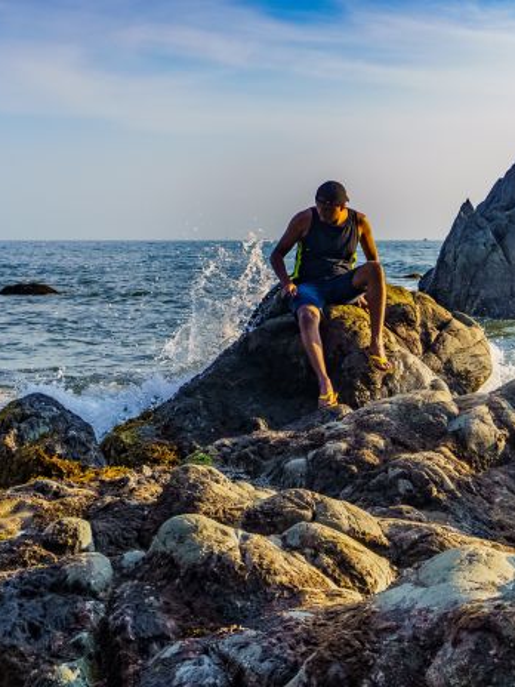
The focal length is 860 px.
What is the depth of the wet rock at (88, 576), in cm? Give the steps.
Opposite edges: (62, 573), (114, 573)
Physical span: about 25.7 cm
Apparent span = 114 - 62 = 52 px
Depth = focal length * physical span / apparent span = 860 * 25.7 / 52 = 425.0 cm
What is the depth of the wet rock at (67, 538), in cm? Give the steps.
Opposite edges: (39, 536), (93, 536)
Physical span: about 30.0 cm
Apparent span = 93 - 39 = 54 px
Depth = focal length * physical span / apparent span = 860 * 30.0 / 54 = 477.8 cm
